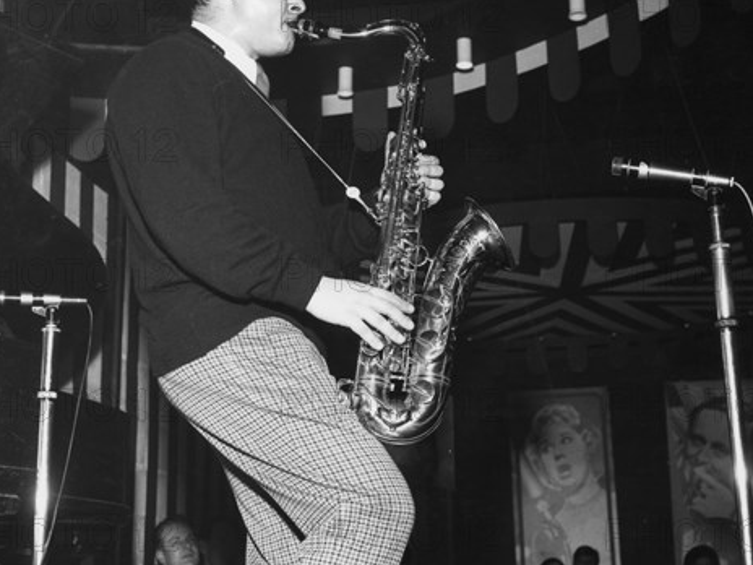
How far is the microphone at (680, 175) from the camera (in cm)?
281.1
